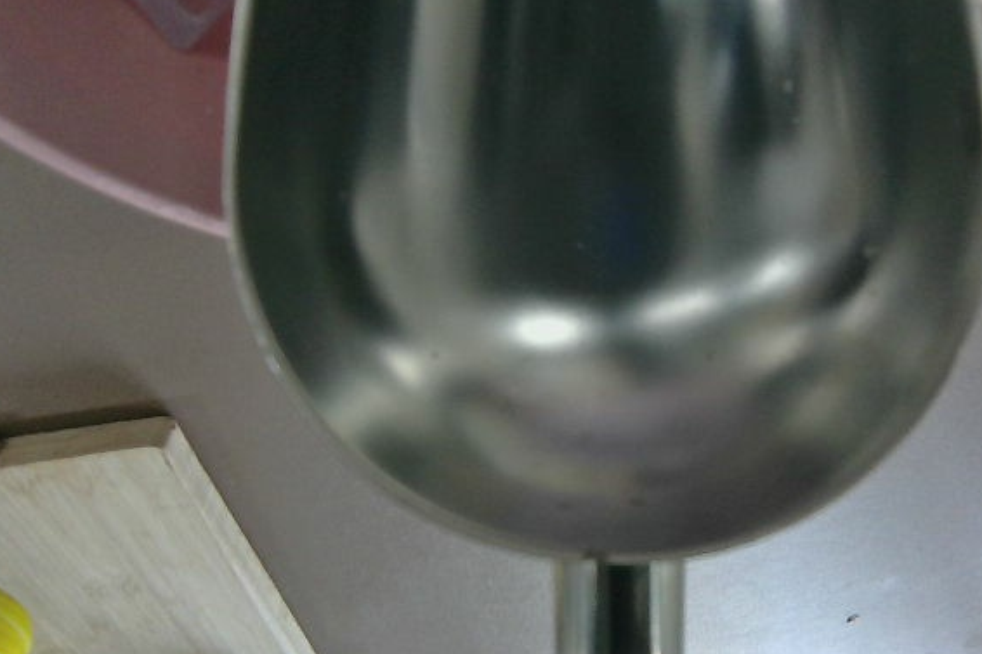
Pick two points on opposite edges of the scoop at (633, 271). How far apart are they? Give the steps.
Real span ≈ 12.8 cm
Opposite edges: (242, 271), (981, 271)
Span in pixels = 981 − 242 = 739 px
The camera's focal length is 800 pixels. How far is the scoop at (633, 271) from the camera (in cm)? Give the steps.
Distance = focal length × real span / span in pixels = 800 × 12.8 / 739 = 13.9 cm
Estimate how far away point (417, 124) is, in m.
0.128
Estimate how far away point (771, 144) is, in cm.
13.4
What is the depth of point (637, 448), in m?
0.128
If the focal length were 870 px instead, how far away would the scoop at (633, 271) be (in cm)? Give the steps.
Distance = focal length × real span / span in pixels = 870 × 12.8 / 739 = 15.1 cm
